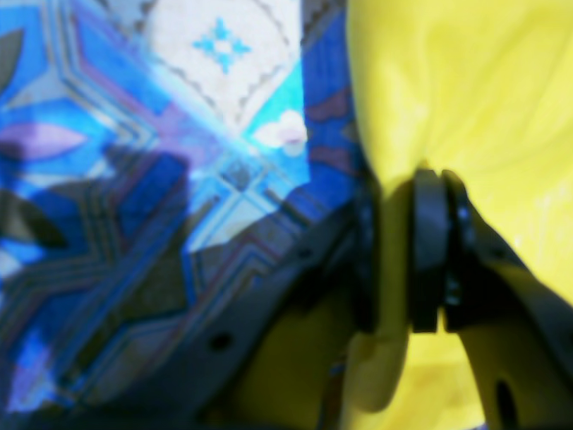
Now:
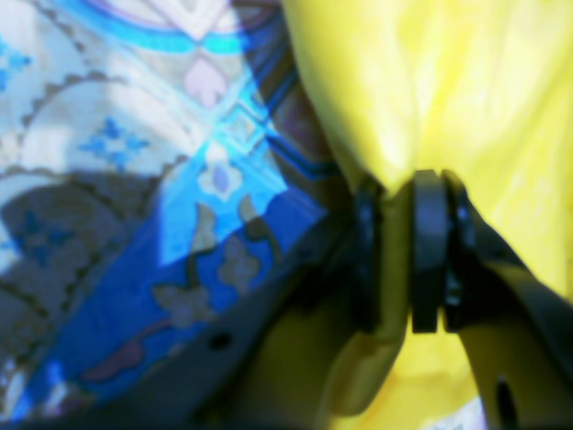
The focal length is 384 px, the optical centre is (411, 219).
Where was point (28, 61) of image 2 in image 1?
out of view
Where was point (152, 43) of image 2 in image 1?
out of view
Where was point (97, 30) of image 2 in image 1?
out of view
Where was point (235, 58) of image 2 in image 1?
out of view
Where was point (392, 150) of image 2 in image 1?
moved
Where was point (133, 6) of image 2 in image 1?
out of view
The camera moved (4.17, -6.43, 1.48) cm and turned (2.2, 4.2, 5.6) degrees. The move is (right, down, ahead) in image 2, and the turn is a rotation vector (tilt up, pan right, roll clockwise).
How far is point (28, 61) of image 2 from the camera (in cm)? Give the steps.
Match in image 1: out of view, so can't triangulate
Depth by eye: about 8.5 cm
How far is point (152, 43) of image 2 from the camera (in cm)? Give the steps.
Match in image 1: out of view, so can't triangulate
Depth by eye: about 9.9 cm
